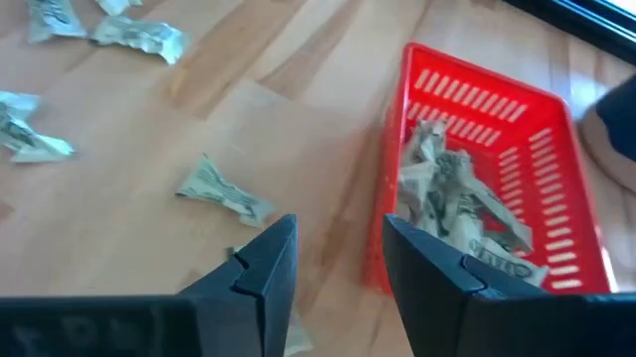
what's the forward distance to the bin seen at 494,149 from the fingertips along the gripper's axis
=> That'd be 13.6cm.
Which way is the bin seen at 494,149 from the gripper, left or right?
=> From what I can see, right.
